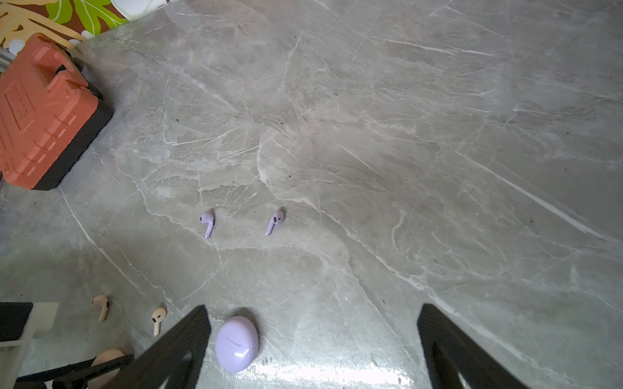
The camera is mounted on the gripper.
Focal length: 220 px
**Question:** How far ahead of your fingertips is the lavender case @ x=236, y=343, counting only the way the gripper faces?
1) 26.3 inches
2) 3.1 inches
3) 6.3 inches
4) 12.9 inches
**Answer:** 2)

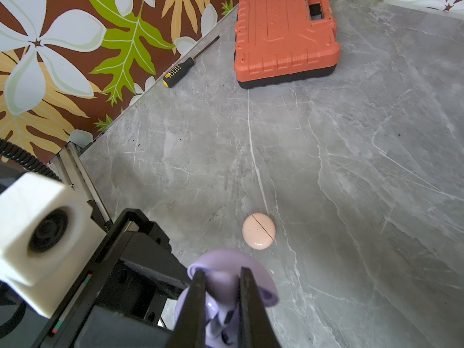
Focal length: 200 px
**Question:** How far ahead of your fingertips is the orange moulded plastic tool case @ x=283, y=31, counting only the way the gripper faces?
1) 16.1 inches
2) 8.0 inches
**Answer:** 1)

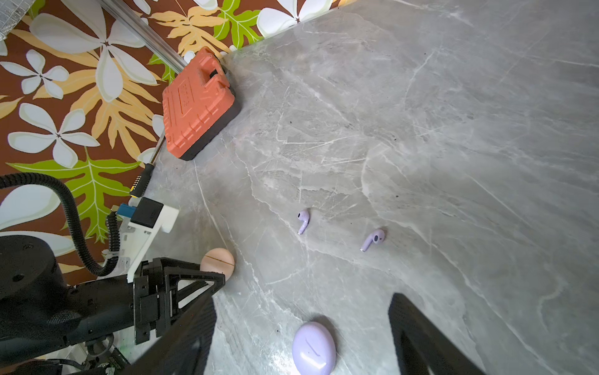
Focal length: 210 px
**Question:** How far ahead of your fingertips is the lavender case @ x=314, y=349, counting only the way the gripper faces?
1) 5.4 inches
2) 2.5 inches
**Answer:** 2)

